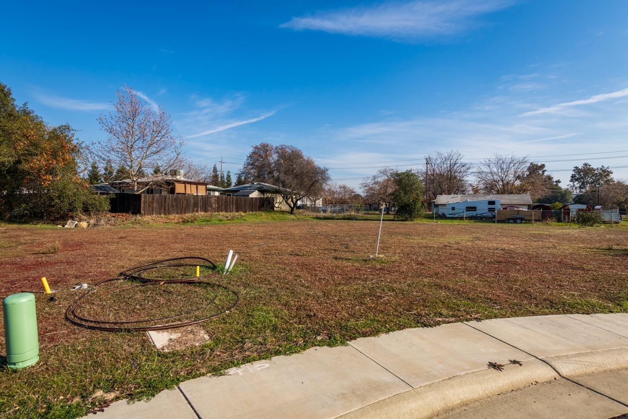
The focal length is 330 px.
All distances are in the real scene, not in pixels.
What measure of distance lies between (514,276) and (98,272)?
956 cm

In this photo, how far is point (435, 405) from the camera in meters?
2.85

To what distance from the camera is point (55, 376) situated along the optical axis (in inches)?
121

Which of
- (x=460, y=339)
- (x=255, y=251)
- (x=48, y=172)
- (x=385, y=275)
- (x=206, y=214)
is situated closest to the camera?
(x=460, y=339)

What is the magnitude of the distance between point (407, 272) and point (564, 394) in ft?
16.0

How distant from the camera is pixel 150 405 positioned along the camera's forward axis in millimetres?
2639

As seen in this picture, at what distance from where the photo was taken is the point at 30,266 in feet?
27.1

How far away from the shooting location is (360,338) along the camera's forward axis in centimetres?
403

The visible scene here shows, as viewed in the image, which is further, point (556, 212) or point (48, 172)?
point (556, 212)

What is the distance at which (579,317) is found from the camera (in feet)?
16.3

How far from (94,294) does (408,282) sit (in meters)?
5.93

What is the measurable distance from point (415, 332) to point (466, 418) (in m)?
1.48

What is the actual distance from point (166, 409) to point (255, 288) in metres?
3.79

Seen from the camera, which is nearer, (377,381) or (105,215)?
(377,381)

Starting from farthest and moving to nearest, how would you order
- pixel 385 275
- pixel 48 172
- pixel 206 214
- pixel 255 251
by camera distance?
pixel 206 214 > pixel 48 172 > pixel 255 251 > pixel 385 275

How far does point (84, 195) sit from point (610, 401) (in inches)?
1067

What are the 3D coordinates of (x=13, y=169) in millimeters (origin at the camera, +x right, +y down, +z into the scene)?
(-18983, -2527, 21031)

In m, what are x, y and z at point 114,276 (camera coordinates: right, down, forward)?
(-4.35, 1.45, 7.25)

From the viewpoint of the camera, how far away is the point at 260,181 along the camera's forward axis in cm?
5741

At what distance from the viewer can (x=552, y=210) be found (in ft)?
116

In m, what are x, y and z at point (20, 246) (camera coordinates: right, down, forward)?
(-10.47, 1.32, 11.88)

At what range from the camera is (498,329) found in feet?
14.4
